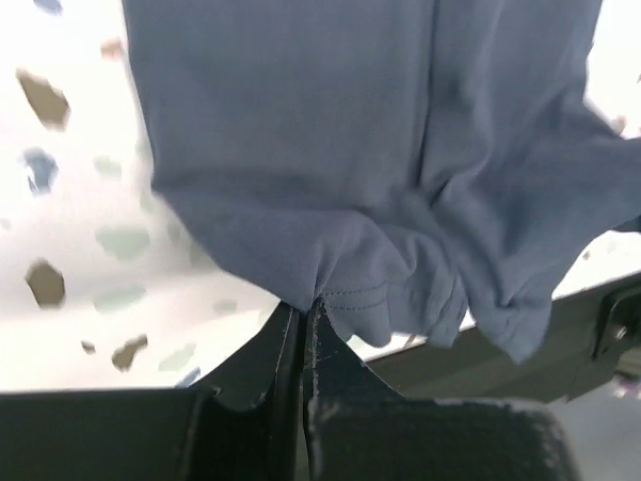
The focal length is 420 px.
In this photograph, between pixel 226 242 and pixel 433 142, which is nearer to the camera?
pixel 226 242

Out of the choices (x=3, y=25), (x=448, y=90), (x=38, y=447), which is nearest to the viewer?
(x=38, y=447)

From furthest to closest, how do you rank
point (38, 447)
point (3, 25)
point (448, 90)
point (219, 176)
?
point (448, 90)
point (219, 176)
point (3, 25)
point (38, 447)

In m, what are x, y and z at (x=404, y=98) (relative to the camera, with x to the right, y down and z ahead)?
(0.040, -0.067, 0.196)

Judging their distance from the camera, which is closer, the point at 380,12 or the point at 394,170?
the point at 380,12

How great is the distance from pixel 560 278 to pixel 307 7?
17.1 centimetres

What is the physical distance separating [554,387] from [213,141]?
0.364 meters

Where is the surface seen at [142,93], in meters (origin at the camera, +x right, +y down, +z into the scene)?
(-0.066, -0.054, 0.153)

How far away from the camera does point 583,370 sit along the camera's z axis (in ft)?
1.237

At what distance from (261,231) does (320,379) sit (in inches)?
3.47

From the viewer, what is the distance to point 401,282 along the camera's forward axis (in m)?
0.195

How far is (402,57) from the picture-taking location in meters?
0.188

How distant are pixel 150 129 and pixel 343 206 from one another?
0.091 meters

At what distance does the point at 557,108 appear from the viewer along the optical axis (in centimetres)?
22.5

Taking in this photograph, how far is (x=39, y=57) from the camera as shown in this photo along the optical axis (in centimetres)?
13.7

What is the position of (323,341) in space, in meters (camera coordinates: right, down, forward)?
(0.001, 0.024, 0.101)

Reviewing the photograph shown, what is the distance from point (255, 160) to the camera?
0.179 metres

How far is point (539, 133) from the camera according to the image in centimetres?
22.2

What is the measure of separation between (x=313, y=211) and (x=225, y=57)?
0.070 meters

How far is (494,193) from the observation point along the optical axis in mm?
212

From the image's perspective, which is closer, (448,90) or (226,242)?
(226,242)

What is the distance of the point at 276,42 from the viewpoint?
0.545ft

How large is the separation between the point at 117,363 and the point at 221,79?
0.134 meters
